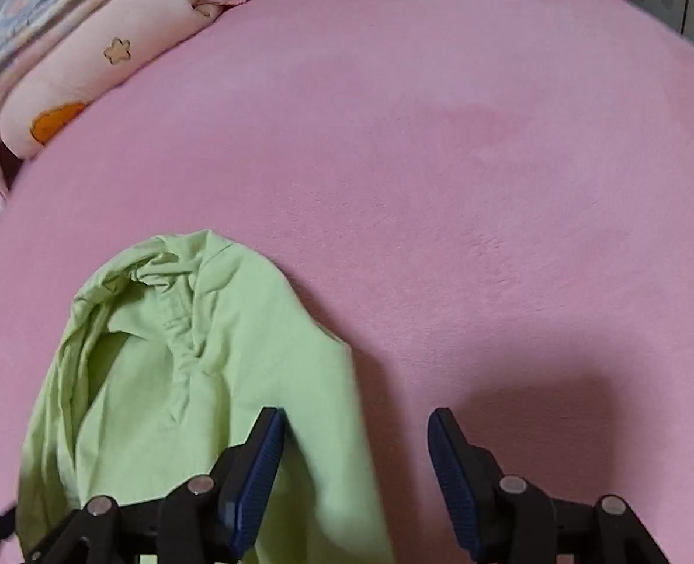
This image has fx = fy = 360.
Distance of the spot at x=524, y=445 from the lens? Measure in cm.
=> 9.8 centimeters.
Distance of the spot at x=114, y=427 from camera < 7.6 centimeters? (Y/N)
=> N
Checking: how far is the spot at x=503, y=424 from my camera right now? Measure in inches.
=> 4.1 inches from the camera.
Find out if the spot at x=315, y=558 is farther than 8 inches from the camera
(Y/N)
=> N
